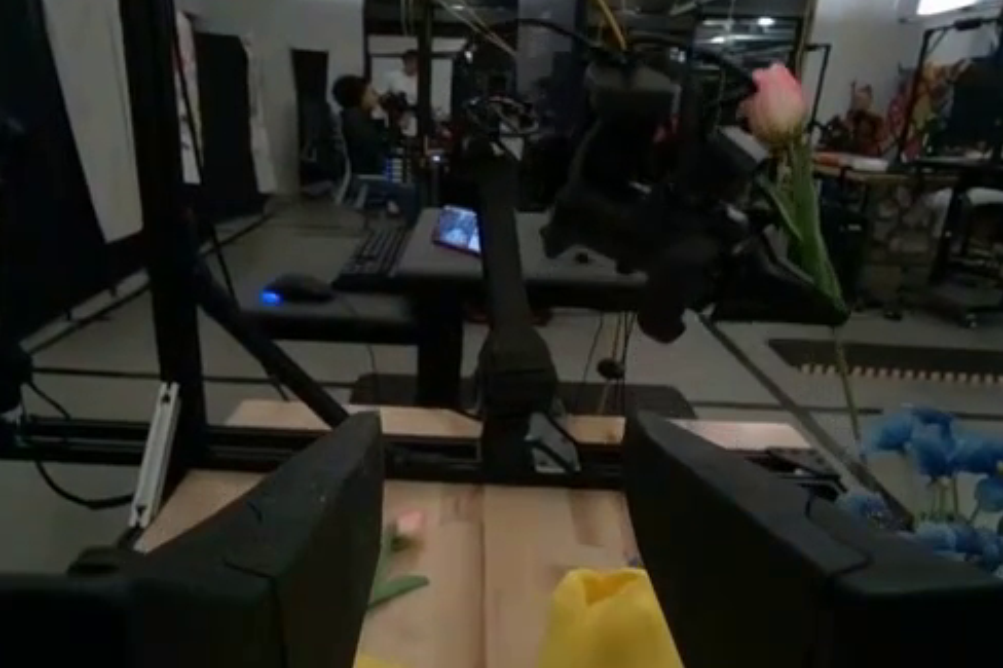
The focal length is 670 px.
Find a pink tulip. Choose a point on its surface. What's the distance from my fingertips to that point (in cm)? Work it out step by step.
Where the fingertips would meet: at (510, 439), depth ≈ 10.9 cm
Pink tulip: at (775, 114), depth ≈ 41.4 cm
Forward = object depth - fingertip depth = 41.4 - 10.9 = 30.5 cm
Right of the fingertips ≈ 19.6 cm
Down from the fingertips ≈ -15.0 cm
Distance = √(forward² + right² + down²) = √(30.5² + 19.6² + (-15.0)²) = 39.2 cm
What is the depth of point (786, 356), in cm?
326.5
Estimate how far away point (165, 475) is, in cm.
70.3
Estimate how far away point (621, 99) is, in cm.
42.6
